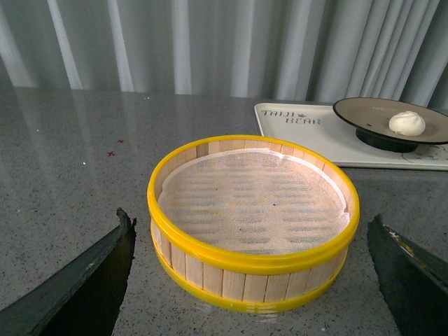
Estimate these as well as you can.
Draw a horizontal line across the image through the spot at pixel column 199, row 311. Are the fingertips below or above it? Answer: above
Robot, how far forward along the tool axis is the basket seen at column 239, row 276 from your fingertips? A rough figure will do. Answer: 0.07 meters
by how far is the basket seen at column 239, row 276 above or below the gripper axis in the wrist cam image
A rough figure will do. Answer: 0.11 meters down
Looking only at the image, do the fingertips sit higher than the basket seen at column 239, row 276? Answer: yes
